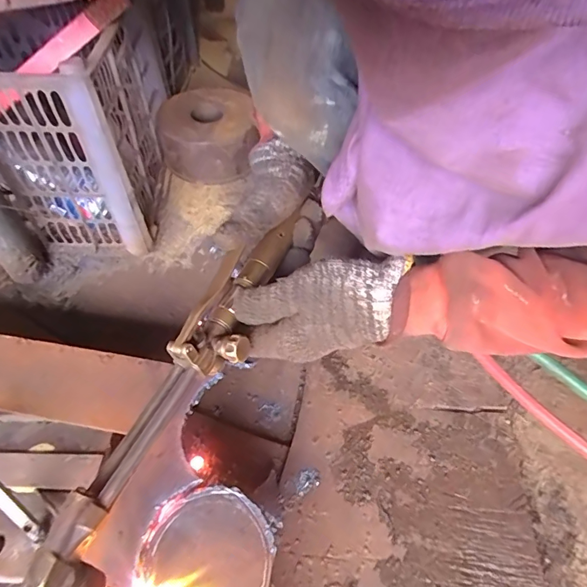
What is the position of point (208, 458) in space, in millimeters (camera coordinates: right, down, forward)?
(-84, 164, 421)

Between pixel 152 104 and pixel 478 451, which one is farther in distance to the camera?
pixel 152 104

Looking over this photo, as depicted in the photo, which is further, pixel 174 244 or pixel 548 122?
pixel 174 244

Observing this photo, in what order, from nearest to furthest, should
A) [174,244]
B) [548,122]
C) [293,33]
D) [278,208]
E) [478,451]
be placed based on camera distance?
[548,122], [293,33], [278,208], [478,451], [174,244]

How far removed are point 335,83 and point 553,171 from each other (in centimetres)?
12.5

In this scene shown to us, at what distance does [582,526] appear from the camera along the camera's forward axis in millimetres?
403

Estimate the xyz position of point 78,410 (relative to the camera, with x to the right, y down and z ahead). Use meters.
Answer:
(-0.191, 0.104, 0.376)

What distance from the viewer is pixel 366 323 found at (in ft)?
1.039

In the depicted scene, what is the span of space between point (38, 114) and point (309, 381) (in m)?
0.398

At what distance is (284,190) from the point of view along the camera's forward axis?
375 mm

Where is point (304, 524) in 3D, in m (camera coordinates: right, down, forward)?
(0.010, 0.207, 0.381)

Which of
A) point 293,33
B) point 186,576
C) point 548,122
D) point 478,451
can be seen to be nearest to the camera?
point 548,122

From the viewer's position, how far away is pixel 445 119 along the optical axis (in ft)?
0.593

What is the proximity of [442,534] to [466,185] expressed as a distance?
1.009ft

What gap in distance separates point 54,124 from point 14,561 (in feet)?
1.305

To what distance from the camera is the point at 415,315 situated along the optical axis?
31.4 centimetres

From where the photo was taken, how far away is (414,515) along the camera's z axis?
383 mm

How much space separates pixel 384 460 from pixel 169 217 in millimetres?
452

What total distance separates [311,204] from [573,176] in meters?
0.275

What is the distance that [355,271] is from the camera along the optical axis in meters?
0.312

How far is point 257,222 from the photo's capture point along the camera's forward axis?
0.363m

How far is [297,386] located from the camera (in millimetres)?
481
